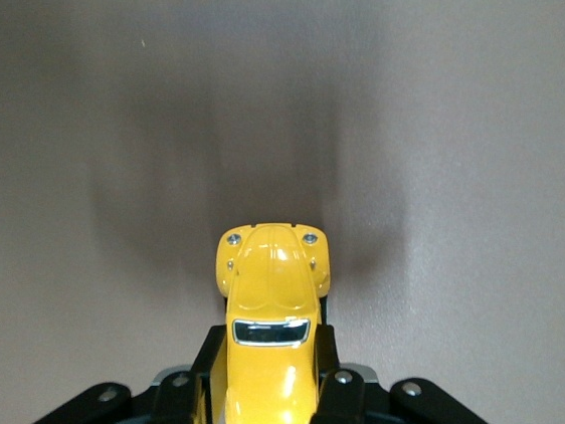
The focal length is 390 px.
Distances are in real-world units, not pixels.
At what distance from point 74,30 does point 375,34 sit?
0.131 m

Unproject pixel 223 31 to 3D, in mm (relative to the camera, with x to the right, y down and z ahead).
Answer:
(-25, -77, 164)

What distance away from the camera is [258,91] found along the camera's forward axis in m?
0.166

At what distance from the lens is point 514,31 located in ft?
0.498

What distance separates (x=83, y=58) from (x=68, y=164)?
48mm

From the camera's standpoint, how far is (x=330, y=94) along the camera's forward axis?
163mm

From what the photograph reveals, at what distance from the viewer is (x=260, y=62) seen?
0.165m

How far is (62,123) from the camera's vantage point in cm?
17.8

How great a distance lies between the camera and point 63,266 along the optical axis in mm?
188

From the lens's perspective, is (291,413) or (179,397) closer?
(179,397)

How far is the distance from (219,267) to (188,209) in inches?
1.51

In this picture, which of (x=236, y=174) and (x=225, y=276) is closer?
(x=225, y=276)

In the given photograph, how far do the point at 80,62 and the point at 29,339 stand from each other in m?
0.135

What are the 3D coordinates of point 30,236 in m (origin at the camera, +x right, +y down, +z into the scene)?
(-0.119, 0.012, 0.187)

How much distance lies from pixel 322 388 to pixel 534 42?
156 millimetres

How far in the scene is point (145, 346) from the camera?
0.621 feet

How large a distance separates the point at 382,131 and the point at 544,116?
6.7 centimetres

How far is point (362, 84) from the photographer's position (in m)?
0.161

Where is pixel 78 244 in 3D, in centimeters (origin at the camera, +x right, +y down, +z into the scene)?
(-9.5, 1.5, 18.5)

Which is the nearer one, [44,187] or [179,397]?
[179,397]

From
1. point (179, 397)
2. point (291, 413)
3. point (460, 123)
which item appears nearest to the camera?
point (179, 397)

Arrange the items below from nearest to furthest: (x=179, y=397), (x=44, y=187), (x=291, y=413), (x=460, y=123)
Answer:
(x=179, y=397) → (x=291, y=413) → (x=460, y=123) → (x=44, y=187)

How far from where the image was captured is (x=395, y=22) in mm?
156
